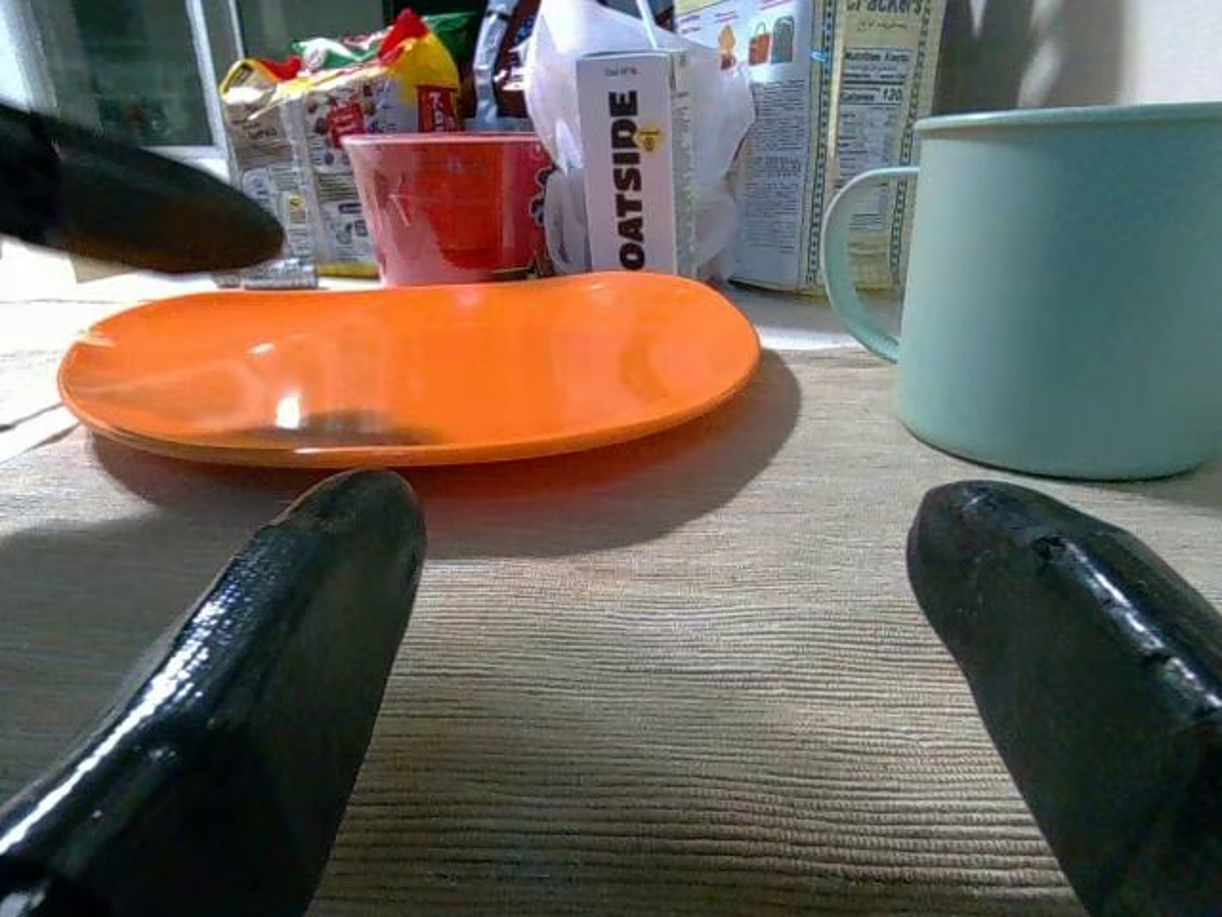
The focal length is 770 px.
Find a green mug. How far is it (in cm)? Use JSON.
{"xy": [1070, 287], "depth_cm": 16.7}
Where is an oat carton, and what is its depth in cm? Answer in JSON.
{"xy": [640, 161], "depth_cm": 35.4}
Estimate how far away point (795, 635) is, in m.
0.124
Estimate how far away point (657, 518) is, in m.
0.165
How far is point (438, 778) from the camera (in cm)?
9.8
